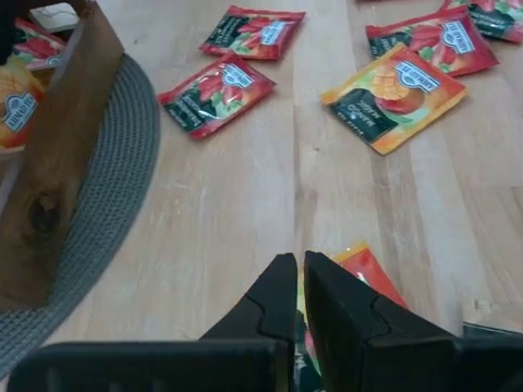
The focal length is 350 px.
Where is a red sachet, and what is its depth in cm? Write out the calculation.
Position in the image: (228, 87)
Endpoints: (174, 120), (258, 70)
Size in the image = √((258 - 174)² + (120 - 70)²) = 98 px
Actual size ≈ 7.5 cm
Depth = focal length × actual size / size in the image = 350 × 7.5 / 98 = 26.8 cm
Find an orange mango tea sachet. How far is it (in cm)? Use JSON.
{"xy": [399, 93], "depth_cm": 23.2}
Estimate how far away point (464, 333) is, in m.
0.157
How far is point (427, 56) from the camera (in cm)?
24.7
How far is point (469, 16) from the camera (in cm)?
25.7
